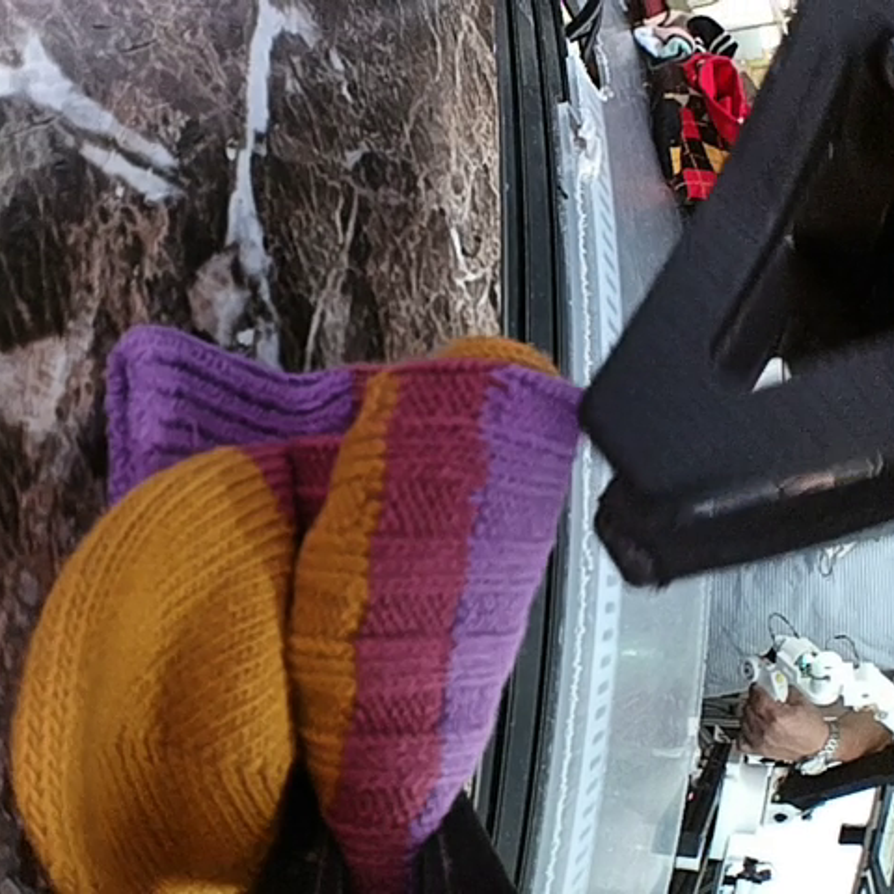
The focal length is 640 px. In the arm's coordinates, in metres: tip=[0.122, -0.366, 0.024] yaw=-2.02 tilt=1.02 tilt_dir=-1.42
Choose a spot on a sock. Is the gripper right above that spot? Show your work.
Sock: pixel (151, 725)
Where the gripper would land: (301, 759)
Offset right in the image ≈ -0.040 m
Offset up in the image ≈ 0.021 m
Image right, in the arm's axes = (cos(yaw), sin(yaw)) = (cos(-2.02), sin(-2.02)) = (-0.434, -0.901)
Image up, in the arm's axes = (-sin(yaw), cos(yaw)) = (0.901, -0.434)
Move = offset right * image right + offset up * image up = -0.040 * (-0.434, -0.901) + 0.021 * (0.901, -0.434) = (0.036, 0.027) m
Target = tip + move = (0.122, -0.366) + (0.036, 0.027) = (0.158, -0.339) m
Length of the move = sqrt(0.036^2 + 0.027^2) = 0.045 m
Lined up (within 0.02 m)? 0.045 >= 0.02, so no
